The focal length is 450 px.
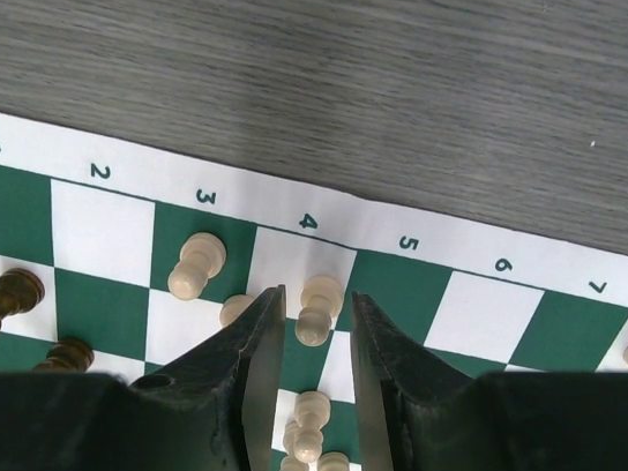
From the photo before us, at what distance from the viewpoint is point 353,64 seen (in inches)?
5.54

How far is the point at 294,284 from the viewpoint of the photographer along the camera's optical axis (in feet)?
0.564

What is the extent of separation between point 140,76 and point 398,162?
8.8 cm

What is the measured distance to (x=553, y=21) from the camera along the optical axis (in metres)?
0.133

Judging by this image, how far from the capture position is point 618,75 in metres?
0.138

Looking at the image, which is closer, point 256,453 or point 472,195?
point 256,453

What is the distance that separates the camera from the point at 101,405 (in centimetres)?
3.5

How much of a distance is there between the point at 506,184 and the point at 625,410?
0.132 meters

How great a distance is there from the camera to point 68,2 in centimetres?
13.7

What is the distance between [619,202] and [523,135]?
44 millimetres

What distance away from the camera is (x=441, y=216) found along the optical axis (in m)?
0.158

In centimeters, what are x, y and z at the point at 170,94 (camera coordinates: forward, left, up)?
(14.7, 4.6, 4.5)

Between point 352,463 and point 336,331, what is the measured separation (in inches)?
3.06

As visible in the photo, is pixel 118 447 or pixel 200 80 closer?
pixel 118 447

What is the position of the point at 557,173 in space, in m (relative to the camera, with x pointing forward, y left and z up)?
(0.151, -0.083, 0.021)

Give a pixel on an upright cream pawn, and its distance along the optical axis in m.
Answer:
[322,296], 0.163 m

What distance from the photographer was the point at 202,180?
0.157 meters
